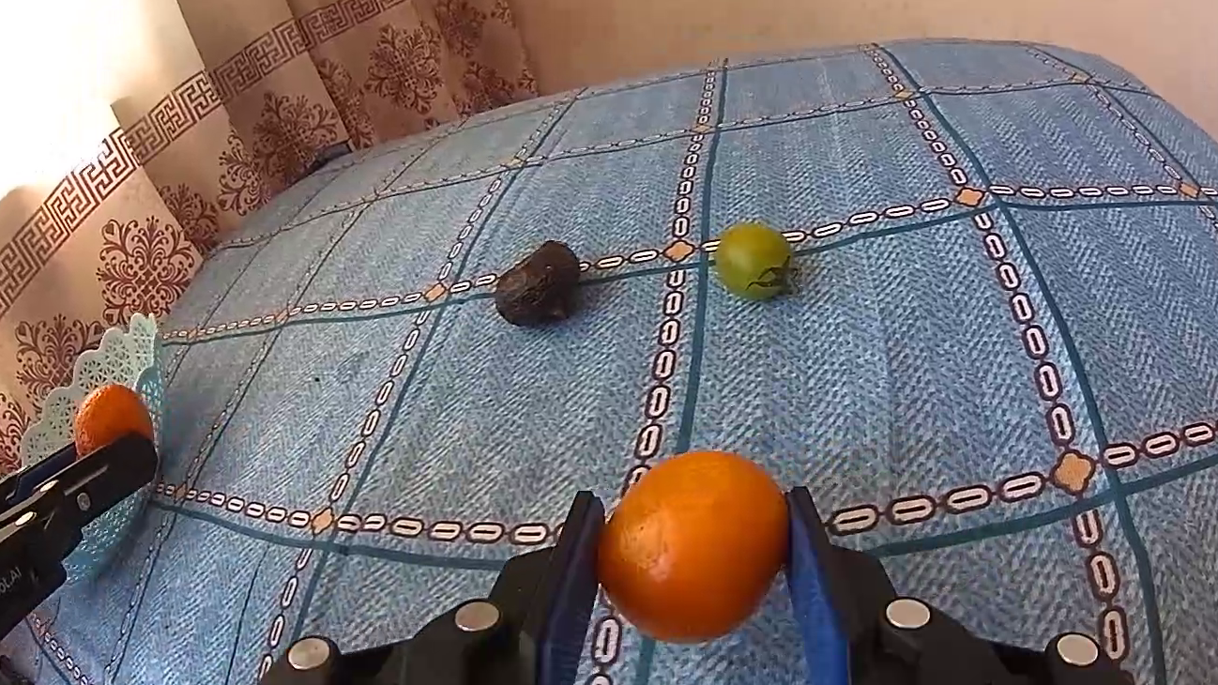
Q1. As the image shows it, is the dark wrinkled fruit at (539, 296) left or right of the green tomato at (752, 261)? Return JSON.
A1. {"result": "left"}

Q2. Image-space vertical direction needed to move the smaller smooth orange fruit at (693, 556) onto the dark wrinkled fruit at (539, 296): up or down? Return JSON.
A2. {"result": "up"}

Q3. Toward the smaller smooth orange fruit at (693, 556) in the image: is the green tomato at (752, 261) moved up or down? Return JSON.
A3. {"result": "down"}

Q4. When the smaller smooth orange fruit at (693, 556) is moved over to the dark wrinkled fruit at (539, 296), does it end up farther from the camera or closer to it? Return JSON.
A4. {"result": "farther"}

Q5. Which is it for the green tomato at (752, 261) to reach the smaller smooth orange fruit at (693, 556): farther from the camera, or closer to it? Return JSON.
A5. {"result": "closer"}

Q6. Is the width of the green tomato at (752, 261) under 0.01 m? Return JSON.
A6. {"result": false}

